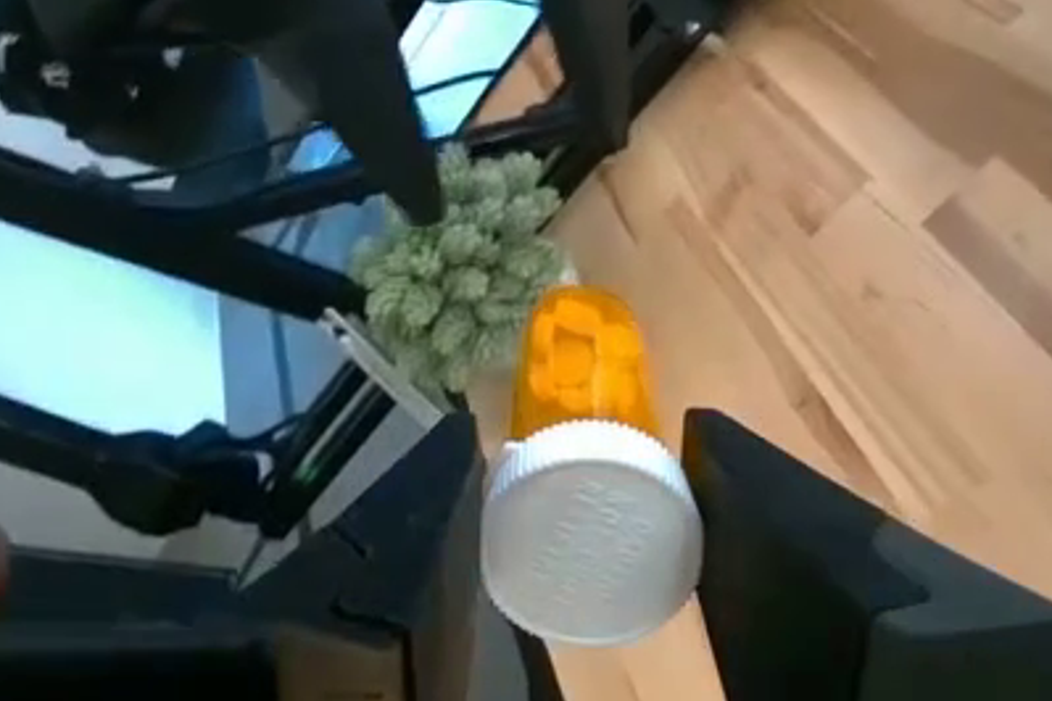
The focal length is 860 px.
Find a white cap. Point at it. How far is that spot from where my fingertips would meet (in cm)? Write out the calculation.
Where the fingertips would meet: pixel (590, 446), depth ≈ 10.9 cm
White cap: pixel (591, 520), depth ≈ 9.5 cm
Ahead = object depth − fingertip depth = 9.5 − 10.9 = -1.4 cm
Right of the fingertips ≈ -0.1 cm
Down from the fingertips ≈ 0.6 cm
Distance = √(ahead² + right² + down²) = √((-1.4)² + (-0.1)² + 0.6²) = 1.5 cm
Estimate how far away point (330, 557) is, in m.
0.068
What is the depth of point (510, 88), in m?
0.730
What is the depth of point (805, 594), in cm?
6.8
